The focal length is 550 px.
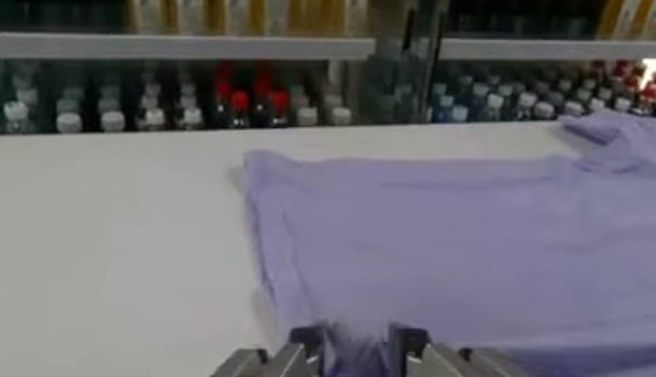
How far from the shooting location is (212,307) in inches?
11.72

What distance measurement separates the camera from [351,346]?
28.0 centimetres

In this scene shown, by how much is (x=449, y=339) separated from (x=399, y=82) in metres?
0.75

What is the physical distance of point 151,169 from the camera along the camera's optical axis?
414mm

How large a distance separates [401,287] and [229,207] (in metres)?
0.13

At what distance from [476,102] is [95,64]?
808mm

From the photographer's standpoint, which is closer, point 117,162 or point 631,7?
point 117,162

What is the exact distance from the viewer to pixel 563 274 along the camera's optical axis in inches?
13.97

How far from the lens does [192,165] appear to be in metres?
0.42

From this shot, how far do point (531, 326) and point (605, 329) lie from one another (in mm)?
40

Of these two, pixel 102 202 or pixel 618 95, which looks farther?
pixel 618 95

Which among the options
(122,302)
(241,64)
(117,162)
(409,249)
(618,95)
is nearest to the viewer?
(122,302)

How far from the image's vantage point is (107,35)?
0.88 m

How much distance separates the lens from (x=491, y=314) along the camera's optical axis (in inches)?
12.32

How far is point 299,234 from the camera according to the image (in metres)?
0.36

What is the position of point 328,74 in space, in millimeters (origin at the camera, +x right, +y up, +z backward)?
(0, 252, -1229)

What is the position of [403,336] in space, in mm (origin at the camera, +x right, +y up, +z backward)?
(32, -64, -236)

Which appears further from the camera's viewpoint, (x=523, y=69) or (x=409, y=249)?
(x=523, y=69)

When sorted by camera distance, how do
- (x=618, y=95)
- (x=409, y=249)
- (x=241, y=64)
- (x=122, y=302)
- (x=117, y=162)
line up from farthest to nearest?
(x=618, y=95) > (x=241, y=64) > (x=117, y=162) > (x=409, y=249) > (x=122, y=302)

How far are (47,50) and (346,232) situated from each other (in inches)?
28.18

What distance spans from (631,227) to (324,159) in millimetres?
240

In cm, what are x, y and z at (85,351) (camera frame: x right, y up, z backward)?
(-11.7, -7.9, -26.3)

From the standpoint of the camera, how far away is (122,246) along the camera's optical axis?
334 millimetres
